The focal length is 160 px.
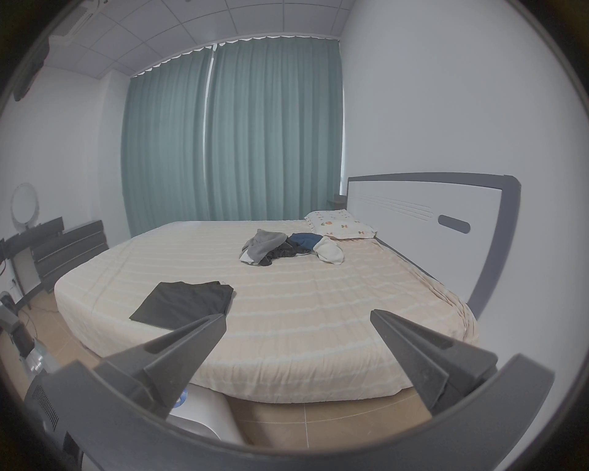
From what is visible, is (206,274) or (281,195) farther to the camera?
(281,195)

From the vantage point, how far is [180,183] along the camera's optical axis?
1.766 metres

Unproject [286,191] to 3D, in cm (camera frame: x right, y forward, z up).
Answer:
(-9.4, 189.3, 54.3)

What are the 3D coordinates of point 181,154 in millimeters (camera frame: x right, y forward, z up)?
(-1461, 1653, 1050)

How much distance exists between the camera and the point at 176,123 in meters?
1.513

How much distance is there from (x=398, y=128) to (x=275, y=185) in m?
1.415

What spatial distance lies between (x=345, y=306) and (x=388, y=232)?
0.643m

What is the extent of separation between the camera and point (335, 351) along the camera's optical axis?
32.4 cm

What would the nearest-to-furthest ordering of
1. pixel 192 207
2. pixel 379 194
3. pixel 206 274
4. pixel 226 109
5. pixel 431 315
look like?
pixel 431 315
pixel 206 274
pixel 379 194
pixel 226 109
pixel 192 207

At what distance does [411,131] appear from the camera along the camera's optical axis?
24.65 inches

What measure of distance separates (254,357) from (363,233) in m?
0.981

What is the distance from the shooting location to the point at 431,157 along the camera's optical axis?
1.738 ft

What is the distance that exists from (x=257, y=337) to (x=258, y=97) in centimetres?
224.1

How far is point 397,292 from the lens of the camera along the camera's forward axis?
1.684 ft

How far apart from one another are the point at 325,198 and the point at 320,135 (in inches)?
30.95

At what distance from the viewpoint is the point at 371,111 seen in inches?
38.68

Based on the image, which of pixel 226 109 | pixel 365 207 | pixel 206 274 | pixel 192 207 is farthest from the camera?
pixel 192 207

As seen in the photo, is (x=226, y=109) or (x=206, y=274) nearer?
(x=206, y=274)

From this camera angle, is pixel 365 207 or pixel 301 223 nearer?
pixel 365 207

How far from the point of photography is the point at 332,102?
1.540 meters

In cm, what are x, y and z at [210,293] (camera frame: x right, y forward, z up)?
(-28.7, 49.2, -19.9)

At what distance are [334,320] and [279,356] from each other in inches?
7.30

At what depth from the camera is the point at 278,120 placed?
160.4cm
